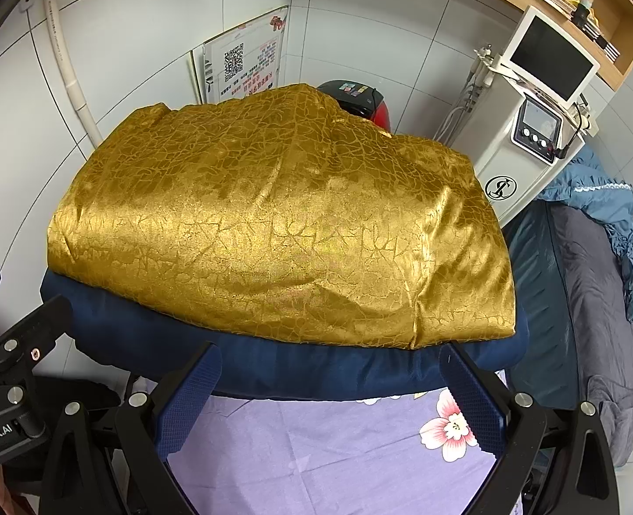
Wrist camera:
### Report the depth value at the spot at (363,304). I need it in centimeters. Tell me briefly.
The distance between the lens and the spot at (363,304) is 19.3 centimeters.

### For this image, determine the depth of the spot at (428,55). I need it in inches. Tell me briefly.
Measured from the camera, the spot at (428,55) is 35.3 inches away.

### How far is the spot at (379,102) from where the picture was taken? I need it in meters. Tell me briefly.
The spot at (379,102) is at a depth of 1.084 meters.

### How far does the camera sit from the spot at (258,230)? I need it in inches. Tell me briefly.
The spot at (258,230) has a depth from the camera of 6.9 inches.

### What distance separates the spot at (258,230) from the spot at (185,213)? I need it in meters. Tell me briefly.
As the crow flies, the spot at (258,230) to the spot at (185,213) is 0.055 meters.

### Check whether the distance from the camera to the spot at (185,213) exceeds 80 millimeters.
yes

